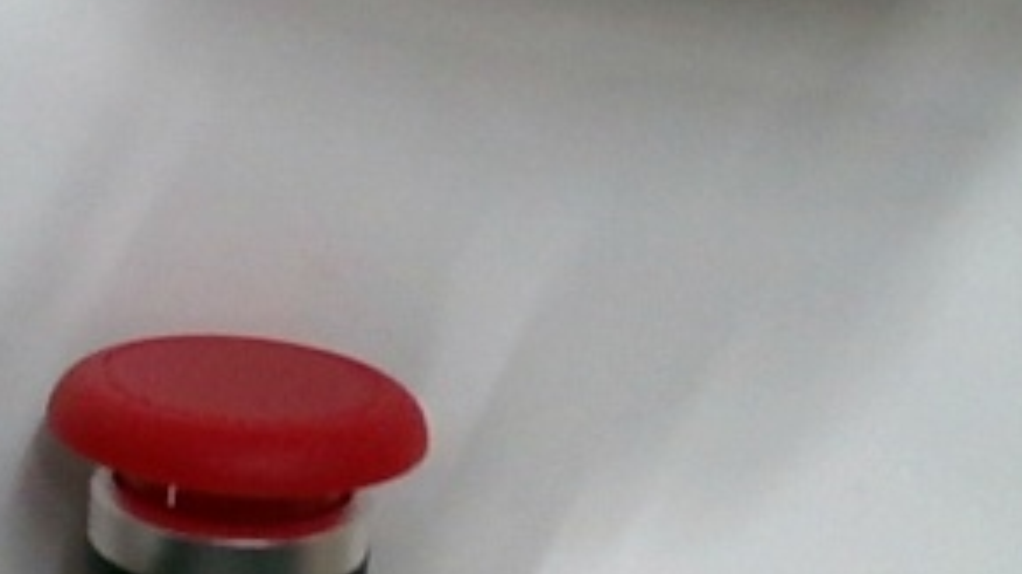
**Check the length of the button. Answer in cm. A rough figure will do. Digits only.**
4

